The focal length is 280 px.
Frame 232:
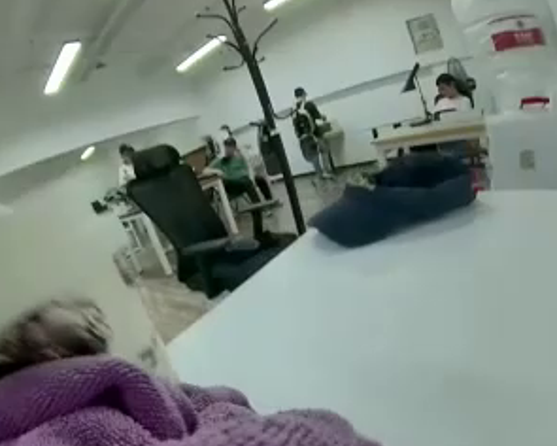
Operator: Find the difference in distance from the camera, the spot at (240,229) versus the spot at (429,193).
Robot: 340 cm
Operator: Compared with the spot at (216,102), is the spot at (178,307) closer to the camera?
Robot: yes
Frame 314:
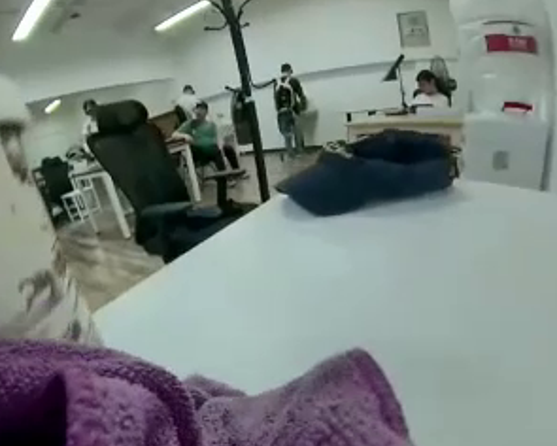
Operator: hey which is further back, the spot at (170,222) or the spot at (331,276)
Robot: the spot at (170,222)
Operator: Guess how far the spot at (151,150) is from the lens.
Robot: 144 cm
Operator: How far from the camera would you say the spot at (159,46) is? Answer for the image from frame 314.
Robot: 538 cm
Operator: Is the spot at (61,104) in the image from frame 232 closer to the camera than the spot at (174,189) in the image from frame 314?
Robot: no
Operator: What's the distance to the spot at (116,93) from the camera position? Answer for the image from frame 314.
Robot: 499 cm
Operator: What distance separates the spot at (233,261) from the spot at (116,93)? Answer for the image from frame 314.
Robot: 620 cm
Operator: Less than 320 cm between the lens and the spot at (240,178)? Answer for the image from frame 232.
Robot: no
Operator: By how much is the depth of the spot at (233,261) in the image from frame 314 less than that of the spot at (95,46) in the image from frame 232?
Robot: 325 cm
